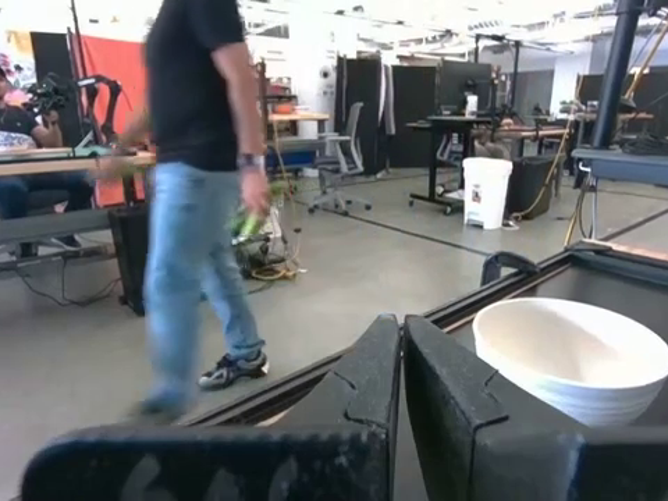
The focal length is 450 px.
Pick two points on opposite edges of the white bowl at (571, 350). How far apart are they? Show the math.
Real span ≈ 14.5 cm
Edge pixels: (492, 305), (653, 397)
Span in the image = √((653 - 492)² + (397 - 305)²) = 185 px
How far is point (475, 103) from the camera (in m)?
4.396
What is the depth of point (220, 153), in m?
1.374
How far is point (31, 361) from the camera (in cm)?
200.4
